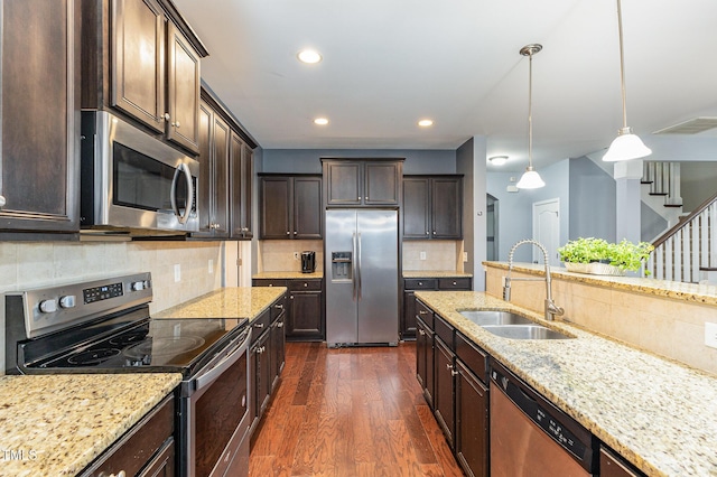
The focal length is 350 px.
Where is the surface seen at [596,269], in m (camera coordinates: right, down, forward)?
(1.36, 0.18, 2.00)

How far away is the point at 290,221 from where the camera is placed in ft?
15.7

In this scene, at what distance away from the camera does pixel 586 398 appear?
1.02 metres

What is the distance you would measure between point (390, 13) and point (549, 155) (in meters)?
4.35

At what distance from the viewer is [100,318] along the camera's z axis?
5.23 ft

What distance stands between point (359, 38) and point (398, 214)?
7.84 feet

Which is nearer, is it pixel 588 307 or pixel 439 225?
pixel 588 307

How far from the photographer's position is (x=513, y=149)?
5125 mm

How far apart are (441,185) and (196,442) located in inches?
167

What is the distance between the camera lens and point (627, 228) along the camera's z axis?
4.84 m

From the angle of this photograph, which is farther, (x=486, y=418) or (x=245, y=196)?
(x=245, y=196)

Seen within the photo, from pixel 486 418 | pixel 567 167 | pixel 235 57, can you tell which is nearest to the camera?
pixel 486 418

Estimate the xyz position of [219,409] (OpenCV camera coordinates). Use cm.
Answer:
(-59, 73, 150)

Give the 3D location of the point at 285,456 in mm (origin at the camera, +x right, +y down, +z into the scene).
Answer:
(-457, 1358, 2193)

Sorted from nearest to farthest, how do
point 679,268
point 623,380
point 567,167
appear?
point 623,380 → point 679,268 → point 567,167

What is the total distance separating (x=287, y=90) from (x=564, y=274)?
257 cm

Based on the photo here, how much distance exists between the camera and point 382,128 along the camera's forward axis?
4098mm

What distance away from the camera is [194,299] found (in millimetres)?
2740

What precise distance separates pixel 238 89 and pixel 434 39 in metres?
1.71

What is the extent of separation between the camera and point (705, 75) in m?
2.80

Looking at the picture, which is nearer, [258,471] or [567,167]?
[258,471]

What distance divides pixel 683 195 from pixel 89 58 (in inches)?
350

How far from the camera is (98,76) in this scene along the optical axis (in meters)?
1.16
